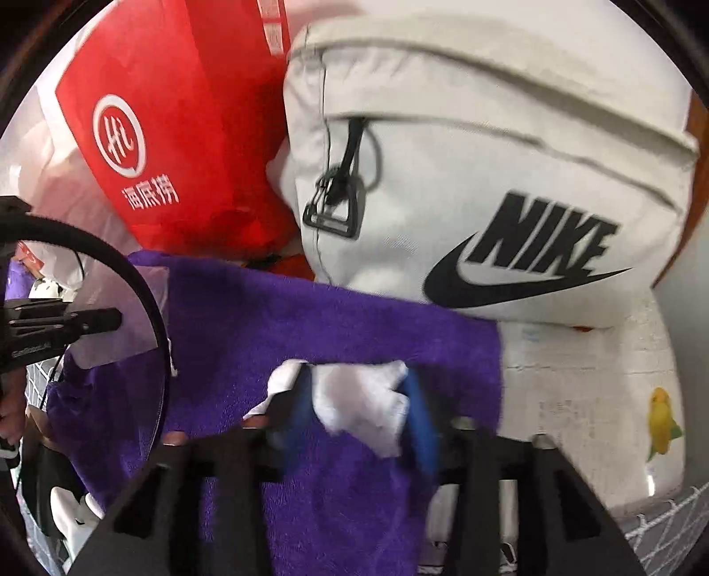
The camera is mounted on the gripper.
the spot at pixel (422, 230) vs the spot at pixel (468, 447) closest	the spot at pixel (468, 447)
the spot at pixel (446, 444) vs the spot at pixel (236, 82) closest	the spot at pixel (446, 444)
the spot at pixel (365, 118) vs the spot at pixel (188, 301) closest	the spot at pixel (365, 118)
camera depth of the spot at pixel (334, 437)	6 inches
